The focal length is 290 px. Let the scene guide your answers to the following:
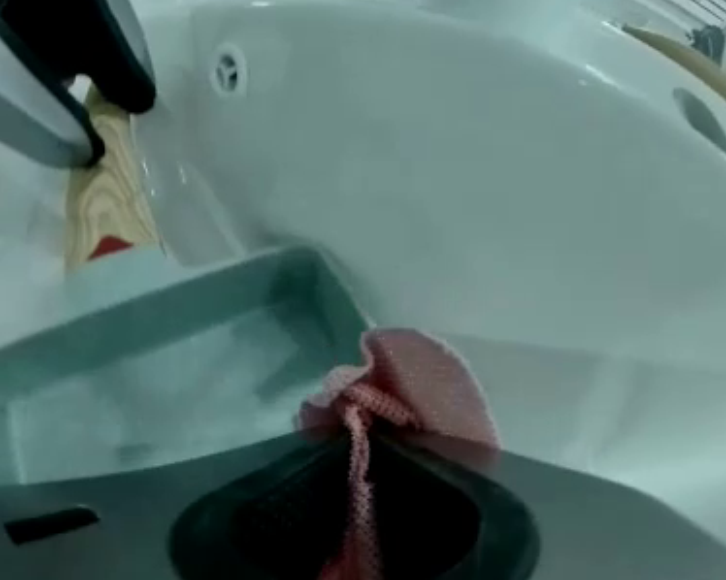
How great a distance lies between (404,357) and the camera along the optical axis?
0.377 ft

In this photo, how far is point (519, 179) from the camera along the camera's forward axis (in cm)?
7.3

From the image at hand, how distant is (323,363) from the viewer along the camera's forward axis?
0.132m

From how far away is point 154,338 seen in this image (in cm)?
10.9

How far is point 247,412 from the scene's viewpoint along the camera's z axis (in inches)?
4.47

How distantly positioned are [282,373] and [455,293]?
0.081 m

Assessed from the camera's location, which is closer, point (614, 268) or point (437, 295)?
point (614, 268)

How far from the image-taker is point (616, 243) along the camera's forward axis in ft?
0.216

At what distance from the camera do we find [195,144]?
145 mm

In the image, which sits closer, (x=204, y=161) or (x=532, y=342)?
(x=532, y=342)

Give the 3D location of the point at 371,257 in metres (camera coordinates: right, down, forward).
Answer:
(0.003, -0.013, 0.117)

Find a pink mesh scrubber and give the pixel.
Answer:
[418,383]

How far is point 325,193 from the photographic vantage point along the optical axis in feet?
0.374

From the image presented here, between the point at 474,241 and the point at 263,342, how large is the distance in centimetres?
9.9

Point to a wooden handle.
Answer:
[107, 206]

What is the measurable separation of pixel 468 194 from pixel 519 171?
0.017 meters

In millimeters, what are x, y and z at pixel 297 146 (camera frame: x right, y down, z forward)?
(-26, -58, 109)

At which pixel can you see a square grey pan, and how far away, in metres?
(119, 363), 0.103 metres
